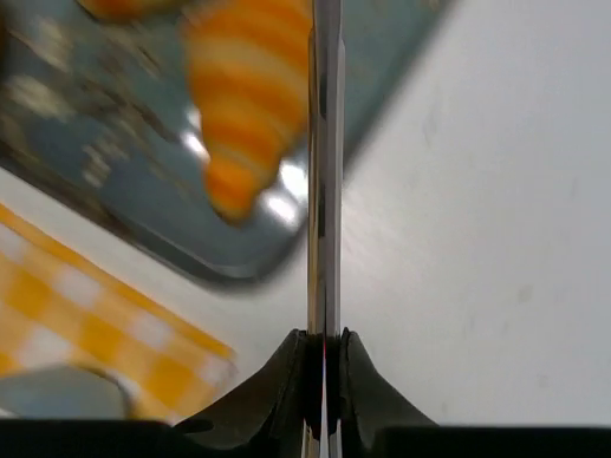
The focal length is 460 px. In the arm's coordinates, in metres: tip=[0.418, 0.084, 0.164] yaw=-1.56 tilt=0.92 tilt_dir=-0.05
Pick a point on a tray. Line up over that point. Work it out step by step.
Tray: at (86, 112)
Going straight down, the gripper lands at: (316, 324)
Error right in the picture ≈ -0.143 m
Error up in the picture ≈ 0.128 m
Picture right, in the arm's axes = (cos(yaw), sin(yaw)) = (cos(-1.56), sin(-1.56)) = (0.011, -1.000)
Picture up, in the arm's axes = (-sin(yaw), cos(yaw)) = (1.000, 0.011)
Move = error right × picture right + error up × picture up = -0.143 × (0.011, -1.000) + 0.128 × (1.000, 0.011) = (0.126, 0.144) m
Target = tip + move = (0.418, 0.084) + (0.126, 0.144) = (0.544, 0.228) m
Distance to move = √(0.126² + 0.144²) = 0.191 m
Lined up before the move (within 0.02 m)? 0.191 ≥ 0.02, so no
